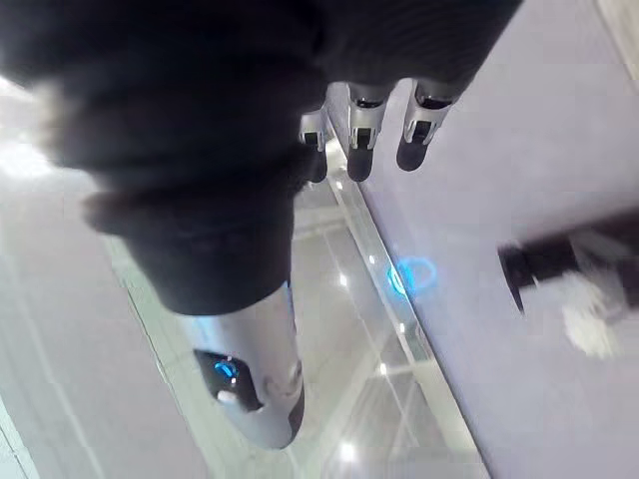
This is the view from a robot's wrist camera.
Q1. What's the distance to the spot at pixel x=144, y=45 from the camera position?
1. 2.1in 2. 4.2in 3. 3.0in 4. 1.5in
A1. 4

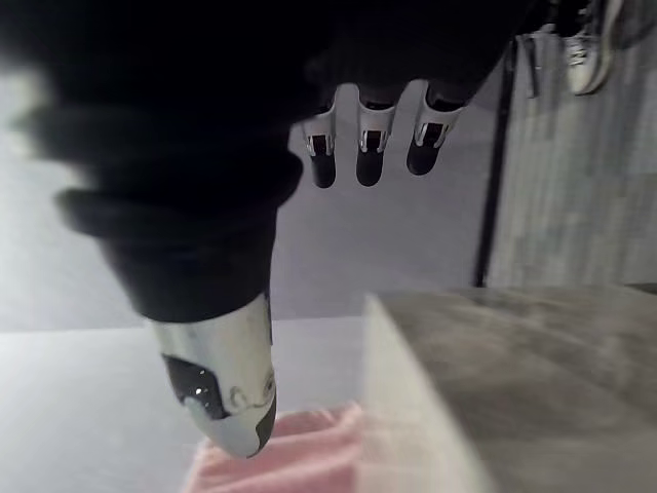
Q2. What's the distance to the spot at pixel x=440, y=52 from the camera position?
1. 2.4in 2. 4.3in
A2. 1

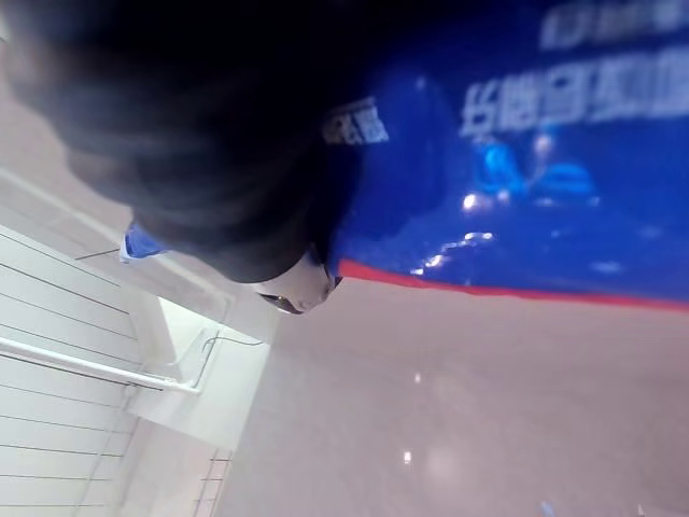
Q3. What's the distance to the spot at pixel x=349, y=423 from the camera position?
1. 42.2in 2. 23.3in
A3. 1

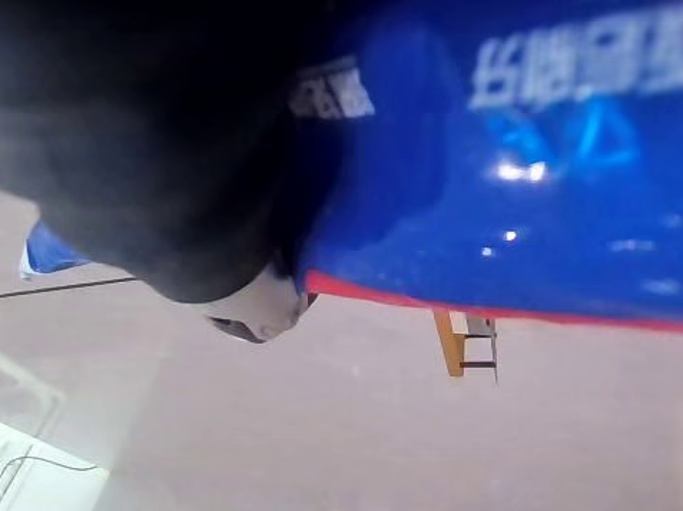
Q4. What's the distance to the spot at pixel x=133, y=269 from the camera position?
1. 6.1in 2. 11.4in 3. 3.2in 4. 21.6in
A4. 3

